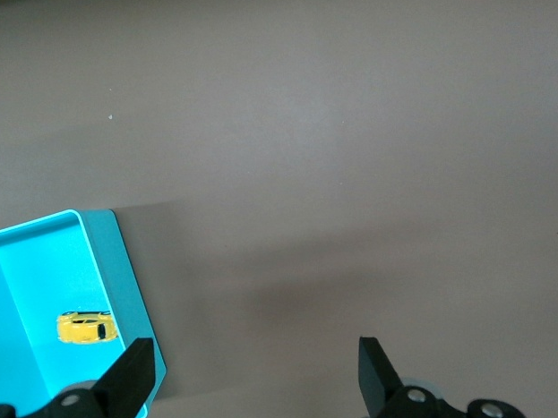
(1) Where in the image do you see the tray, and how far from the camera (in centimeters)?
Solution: 124,272, 54.2cm
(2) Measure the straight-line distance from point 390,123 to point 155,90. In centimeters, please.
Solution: 36.7cm.
